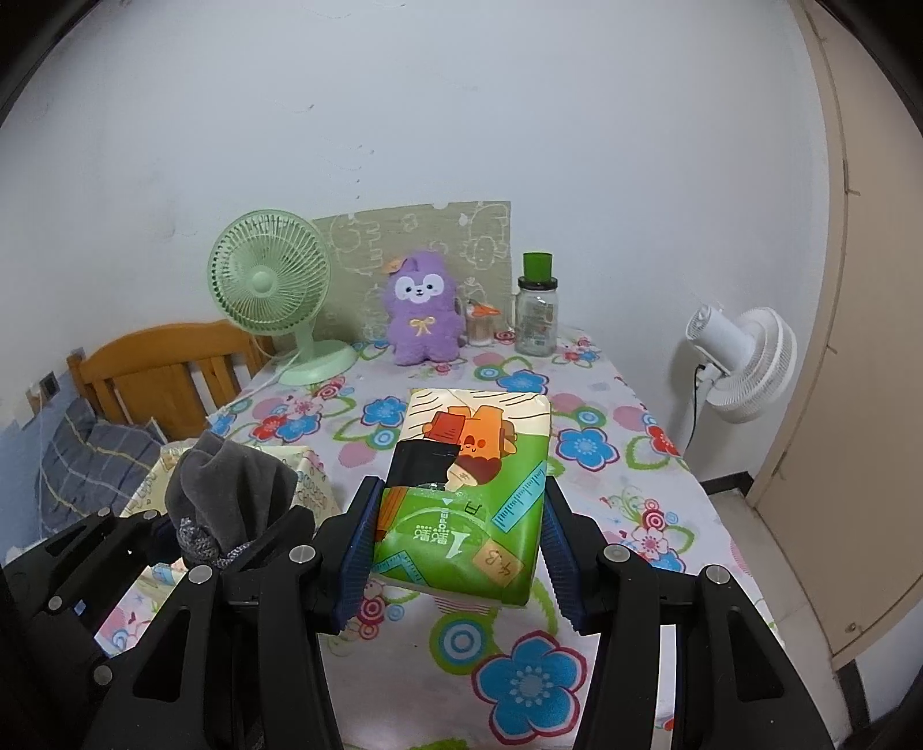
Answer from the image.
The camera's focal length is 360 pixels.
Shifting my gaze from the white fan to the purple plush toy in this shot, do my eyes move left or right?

left

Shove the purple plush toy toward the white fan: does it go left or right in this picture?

right

